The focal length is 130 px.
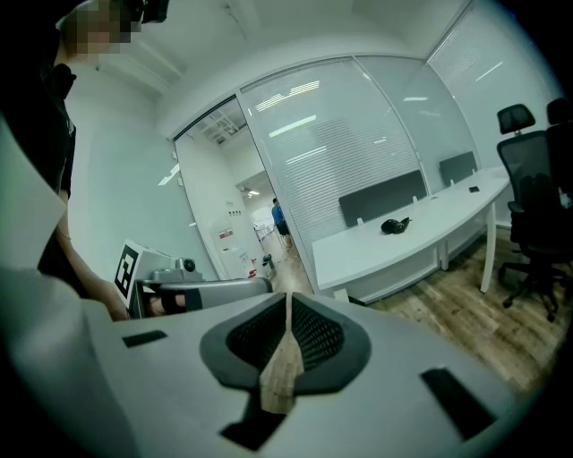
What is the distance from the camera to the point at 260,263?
246.3 cm

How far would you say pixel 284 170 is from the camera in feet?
3.113

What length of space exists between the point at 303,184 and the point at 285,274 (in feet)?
6.037

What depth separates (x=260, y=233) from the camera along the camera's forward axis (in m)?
3.310

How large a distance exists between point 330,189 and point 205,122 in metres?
2.532

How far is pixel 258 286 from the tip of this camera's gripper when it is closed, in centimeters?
1.9

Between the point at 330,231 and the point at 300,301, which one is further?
the point at 330,231

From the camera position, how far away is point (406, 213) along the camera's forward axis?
2.303ft

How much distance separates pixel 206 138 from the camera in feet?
7.035

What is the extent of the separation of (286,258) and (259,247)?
2.497 ft

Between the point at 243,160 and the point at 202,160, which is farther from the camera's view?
the point at 243,160

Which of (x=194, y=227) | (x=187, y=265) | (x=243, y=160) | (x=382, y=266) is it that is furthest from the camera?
(x=243, y=160)

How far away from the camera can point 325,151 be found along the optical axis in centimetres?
88.6

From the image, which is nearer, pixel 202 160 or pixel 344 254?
pixel 344 254

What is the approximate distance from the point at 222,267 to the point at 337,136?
1837 millimetres

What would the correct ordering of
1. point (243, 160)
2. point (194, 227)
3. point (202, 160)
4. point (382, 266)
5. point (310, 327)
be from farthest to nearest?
point (243, 160)
point (202, 160)
point (194, 227)
point (382, 266)
point (310, 327)

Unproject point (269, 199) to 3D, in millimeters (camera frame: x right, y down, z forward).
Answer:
(-394, -683, 3201)

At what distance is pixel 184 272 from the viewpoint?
14.8 cm

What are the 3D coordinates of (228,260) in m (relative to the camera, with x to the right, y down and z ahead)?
(-0.733, 0.415, 1.625)

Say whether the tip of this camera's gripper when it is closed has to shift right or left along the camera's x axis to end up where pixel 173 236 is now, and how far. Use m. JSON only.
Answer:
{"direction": "left", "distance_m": 0.859}

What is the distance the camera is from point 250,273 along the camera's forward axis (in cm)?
160.2

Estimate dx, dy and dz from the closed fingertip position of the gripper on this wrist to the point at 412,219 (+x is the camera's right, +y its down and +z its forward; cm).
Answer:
(70.1, -10.1, 48.0)

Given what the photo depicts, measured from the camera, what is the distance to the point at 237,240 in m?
1.733

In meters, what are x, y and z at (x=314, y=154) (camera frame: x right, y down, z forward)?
(0.206, -0.538, 0.901)

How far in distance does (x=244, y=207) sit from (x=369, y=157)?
2493 mm

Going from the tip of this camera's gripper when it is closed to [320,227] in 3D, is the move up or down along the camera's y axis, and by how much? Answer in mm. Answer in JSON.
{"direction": "up", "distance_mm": 57}

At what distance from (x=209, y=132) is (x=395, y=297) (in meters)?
3.654
